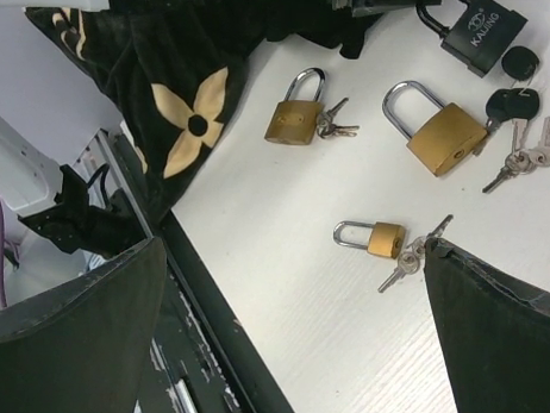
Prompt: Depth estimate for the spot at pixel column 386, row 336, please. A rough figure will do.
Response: Maybe 38 cm.

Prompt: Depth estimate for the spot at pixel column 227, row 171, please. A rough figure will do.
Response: Maybe 60 cm.

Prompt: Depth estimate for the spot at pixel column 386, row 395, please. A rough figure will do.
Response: Maybe 36 cm.

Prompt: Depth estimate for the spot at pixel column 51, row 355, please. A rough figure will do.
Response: Maybe 8 cm.

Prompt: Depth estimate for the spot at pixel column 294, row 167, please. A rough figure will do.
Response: Maybe 52 cm.

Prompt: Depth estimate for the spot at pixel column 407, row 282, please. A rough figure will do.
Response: Maybe 38 cm.

